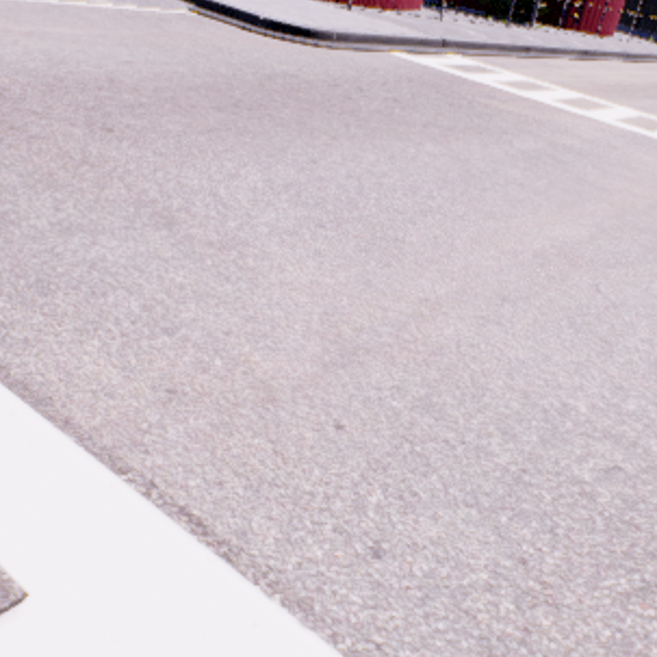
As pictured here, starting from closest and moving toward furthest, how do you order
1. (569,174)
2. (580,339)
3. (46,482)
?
1. (46,482)
2. (580,339)
3. (569,174)

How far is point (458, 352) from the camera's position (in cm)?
406

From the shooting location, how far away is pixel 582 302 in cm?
500

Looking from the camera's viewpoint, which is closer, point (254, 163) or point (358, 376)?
point (358, 376)

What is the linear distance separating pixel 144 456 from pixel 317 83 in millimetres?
8844

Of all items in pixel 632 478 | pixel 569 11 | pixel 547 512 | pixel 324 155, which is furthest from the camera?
pixel 569 11

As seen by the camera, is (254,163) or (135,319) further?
(254,163)

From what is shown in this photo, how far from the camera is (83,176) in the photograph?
561 cm

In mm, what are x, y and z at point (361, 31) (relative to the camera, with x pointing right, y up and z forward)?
(808, 6448, 15314)

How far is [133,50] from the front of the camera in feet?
33.7

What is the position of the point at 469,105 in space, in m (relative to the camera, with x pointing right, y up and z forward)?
(2.42, 3.72, 11.49)

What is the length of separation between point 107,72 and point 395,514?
767cm

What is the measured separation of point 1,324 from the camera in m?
3.64

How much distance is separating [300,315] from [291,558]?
187 centimetres

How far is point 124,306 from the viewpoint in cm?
397

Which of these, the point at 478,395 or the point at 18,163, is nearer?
the point at 478,395

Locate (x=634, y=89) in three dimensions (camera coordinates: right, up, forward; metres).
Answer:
(8.55, 6.60, 18.49)

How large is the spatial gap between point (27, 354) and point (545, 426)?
2556 millimetres

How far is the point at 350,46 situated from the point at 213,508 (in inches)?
530

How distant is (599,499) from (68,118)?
19.5ft

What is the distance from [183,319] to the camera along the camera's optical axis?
393cm

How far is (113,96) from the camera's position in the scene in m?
7.87

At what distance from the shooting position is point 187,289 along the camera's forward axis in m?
4.25
